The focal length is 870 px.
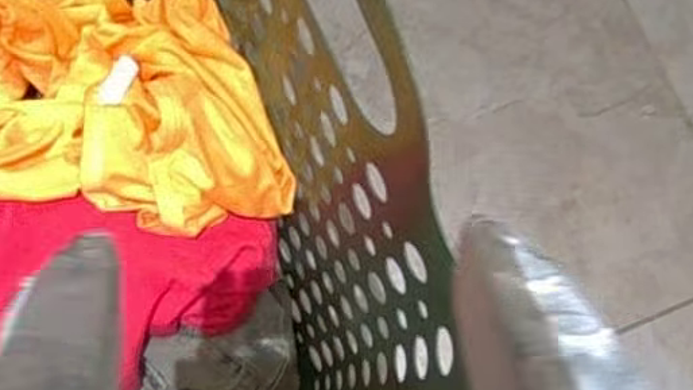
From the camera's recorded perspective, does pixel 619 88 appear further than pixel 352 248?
Yes

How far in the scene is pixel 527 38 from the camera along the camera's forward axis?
0.752 metres

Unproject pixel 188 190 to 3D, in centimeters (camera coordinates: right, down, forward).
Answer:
(-9.2, -0.2, 49.6)

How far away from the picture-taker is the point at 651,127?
29.27 inches

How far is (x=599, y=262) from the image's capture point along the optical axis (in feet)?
2.308

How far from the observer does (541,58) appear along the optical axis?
0.748 m

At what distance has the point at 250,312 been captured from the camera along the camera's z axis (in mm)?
549

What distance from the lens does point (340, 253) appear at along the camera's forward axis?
1.580 ft

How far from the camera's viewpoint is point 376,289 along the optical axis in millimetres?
445

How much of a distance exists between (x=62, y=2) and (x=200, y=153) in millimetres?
142

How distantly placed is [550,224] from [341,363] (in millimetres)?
246

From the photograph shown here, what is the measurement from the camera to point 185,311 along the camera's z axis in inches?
20.15

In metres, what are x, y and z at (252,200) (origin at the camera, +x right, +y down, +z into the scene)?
(-0.057, 0.004, 0.516)

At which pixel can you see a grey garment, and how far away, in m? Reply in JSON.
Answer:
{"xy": [227, 377], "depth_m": 0.560}

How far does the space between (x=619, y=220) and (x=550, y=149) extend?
0.251ft

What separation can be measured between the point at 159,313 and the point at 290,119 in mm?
135

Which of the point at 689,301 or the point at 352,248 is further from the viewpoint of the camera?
the point at 689,301

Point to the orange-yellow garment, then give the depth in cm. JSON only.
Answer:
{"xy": [105, 112], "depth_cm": 47.8}

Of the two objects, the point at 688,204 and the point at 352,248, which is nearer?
the point at 352,248
